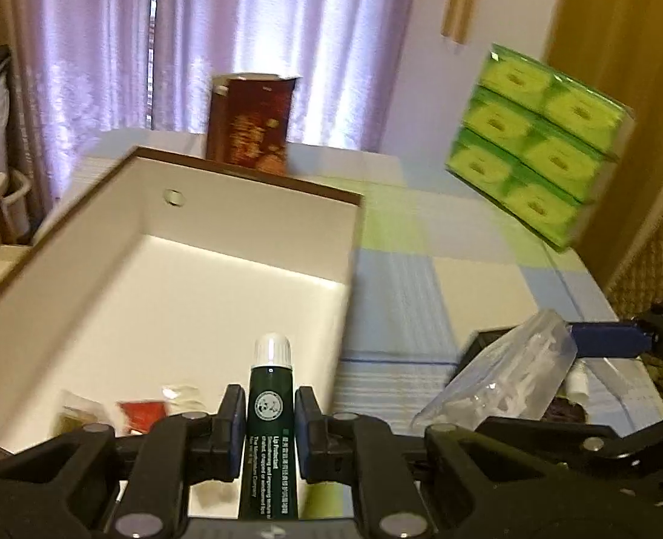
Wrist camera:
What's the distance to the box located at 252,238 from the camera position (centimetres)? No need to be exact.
49 centimetres
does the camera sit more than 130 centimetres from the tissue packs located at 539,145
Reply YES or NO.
NO
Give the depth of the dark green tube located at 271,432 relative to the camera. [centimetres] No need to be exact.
12 centimetres
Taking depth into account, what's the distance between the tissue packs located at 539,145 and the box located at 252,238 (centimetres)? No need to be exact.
49 centimetres
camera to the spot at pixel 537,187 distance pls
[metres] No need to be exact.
0.67 metres
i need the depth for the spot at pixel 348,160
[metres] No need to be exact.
0.76 metres
